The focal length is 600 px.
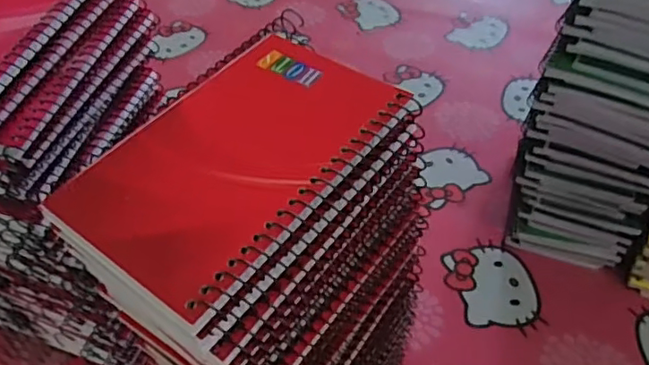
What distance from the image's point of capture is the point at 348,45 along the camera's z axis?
0.743 metres

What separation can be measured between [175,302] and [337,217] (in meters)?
0.073

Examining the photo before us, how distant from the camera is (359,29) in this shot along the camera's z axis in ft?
2.529

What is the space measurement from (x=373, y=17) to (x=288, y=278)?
2.070 ft

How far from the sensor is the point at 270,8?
2.727 ft

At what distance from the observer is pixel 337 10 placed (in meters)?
0.806

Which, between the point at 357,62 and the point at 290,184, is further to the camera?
the point at 357,62

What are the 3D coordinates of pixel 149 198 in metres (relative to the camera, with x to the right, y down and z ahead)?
(-0.065, 0.006, 0.221)

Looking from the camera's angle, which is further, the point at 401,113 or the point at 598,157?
the point at 598,157

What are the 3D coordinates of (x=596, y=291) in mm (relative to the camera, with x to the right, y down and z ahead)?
(230, 92, 506)

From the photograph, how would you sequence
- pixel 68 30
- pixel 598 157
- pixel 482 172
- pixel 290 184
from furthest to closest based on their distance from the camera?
pixel 482 172 > pixel 598 157 > pixel 68 30 > pixel 290 184

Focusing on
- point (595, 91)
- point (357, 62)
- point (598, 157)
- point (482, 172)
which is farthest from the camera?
point (357, 62)

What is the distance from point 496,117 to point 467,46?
0.465ft

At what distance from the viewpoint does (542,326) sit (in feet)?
1.596

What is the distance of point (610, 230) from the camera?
0.486m

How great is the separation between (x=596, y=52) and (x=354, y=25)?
0.429 m

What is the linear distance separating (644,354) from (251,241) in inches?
15.57

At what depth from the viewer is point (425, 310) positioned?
0.499 metres

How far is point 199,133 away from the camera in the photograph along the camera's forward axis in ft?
0.787

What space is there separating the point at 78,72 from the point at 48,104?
0.027m

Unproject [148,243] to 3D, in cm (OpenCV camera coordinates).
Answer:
(-6.2, 2.1, 20.9)

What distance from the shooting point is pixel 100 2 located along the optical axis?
13.24 inches

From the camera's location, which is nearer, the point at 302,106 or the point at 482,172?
the point at 302,106
